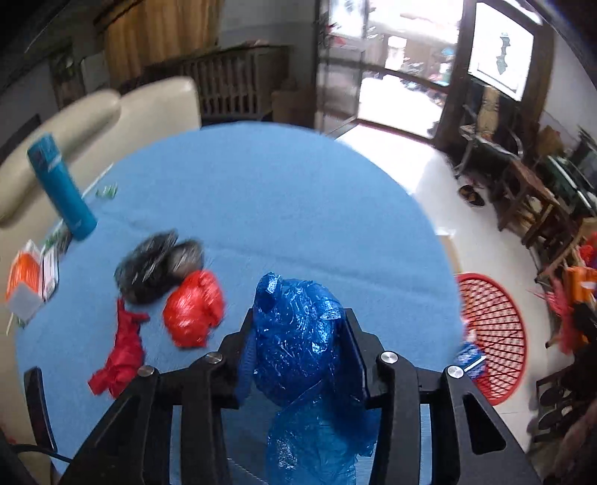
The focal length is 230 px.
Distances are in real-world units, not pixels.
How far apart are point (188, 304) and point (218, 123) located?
2249 millimetres

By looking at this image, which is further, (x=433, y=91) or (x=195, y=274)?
(x=433, y=91)

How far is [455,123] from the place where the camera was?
161.5 centimetres

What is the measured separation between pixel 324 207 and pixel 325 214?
0.053 ft

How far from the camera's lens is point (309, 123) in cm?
147.1

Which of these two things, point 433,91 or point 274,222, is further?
point 433,91

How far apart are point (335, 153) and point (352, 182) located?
0.365 feet

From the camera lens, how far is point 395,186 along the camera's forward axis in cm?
38.3

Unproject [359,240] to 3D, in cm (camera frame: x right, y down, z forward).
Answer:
(8.1, -2.1, 29.5)

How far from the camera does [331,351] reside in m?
0.097

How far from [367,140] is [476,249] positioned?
1364mm

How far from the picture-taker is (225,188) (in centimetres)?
36.1

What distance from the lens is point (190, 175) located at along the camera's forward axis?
0.392 metres

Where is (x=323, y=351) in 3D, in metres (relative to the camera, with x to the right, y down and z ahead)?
(0.011, 0.041, 0.093)

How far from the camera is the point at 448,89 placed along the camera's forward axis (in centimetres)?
142.9

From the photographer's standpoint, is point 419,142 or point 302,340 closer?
point 302,340

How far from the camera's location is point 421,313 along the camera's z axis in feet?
0.755

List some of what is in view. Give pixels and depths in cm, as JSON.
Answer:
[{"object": "blue bag", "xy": [298, 336], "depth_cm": 9.5}, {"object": "tabletop", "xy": [280, 202], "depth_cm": 33.8}]
